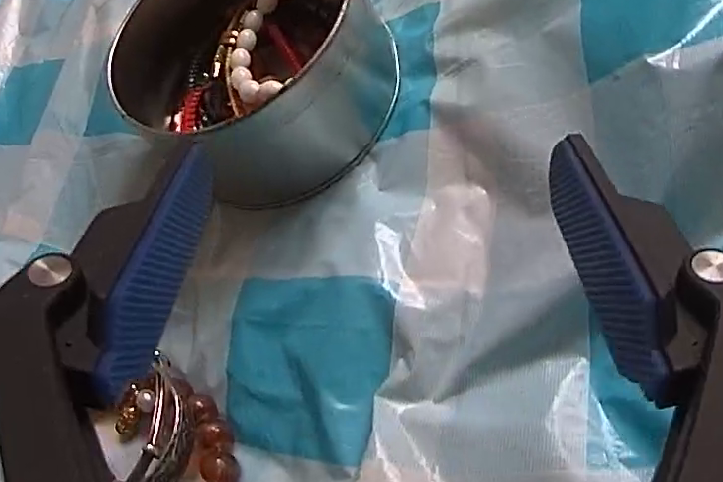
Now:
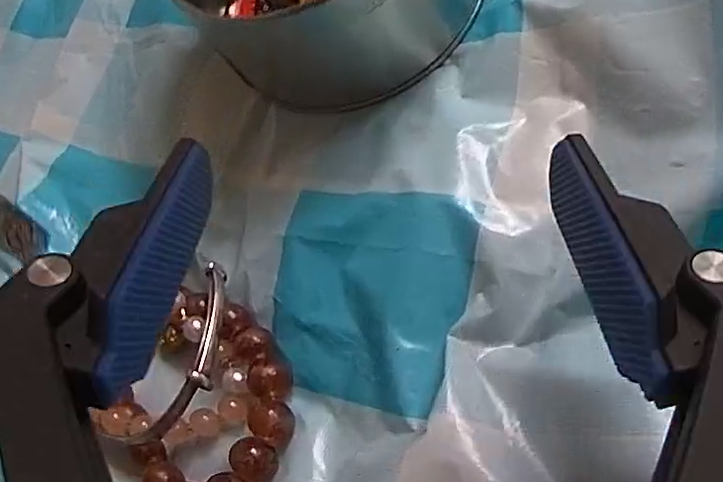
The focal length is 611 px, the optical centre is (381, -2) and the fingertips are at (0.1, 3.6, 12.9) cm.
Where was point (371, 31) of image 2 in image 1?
[297, 135]
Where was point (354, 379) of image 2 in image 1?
[299, 437]
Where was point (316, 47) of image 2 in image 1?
[250, 150]
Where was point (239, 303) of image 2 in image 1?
[191, 381]
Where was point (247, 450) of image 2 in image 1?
out of view
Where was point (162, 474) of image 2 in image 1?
out of view
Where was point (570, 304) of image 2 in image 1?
[479, 363]
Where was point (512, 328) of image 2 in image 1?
[430, 387]
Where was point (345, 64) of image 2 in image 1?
[276, 165]
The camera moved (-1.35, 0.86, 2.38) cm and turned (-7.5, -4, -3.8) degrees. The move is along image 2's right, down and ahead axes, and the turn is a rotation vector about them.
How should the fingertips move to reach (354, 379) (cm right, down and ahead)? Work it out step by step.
Same point in image 1: (299, 437)
Lens distortion: too large to triangulate
Depth by eye: about 12.4 cm
Right of the camera: about -0.6 cm
Down from the camera: about 9.0 cm
Offset = (right, down, depth) - fingertips = (-0.6, 9.0, 12.4) - (0.1, 3.6, 12.9) = (-0.7, 5.4, -0.5) cm
Between the fingers? no
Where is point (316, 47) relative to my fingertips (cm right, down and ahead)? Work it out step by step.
Same point in image 1: (250, 150)
Lens distortion: too large to triangulate
Depth by eye: about 16.4 cm
Right of the camera = (x - centre x) * depth / focal length = (316 - 381) * 16.4 / 611 = -1.7 cm
Down from the camera = (y - centre y) * depth / focal length = (47 - (-2)) * 16.4 / 611 = 1.3 cm
Offset = (right, down, depth) - fingertips = (-1.7, 1.3, 16.4) - (0.1, 3.6, 12.9) = (-1.8, -2.3, 3.5) cm
Between the fingers? no
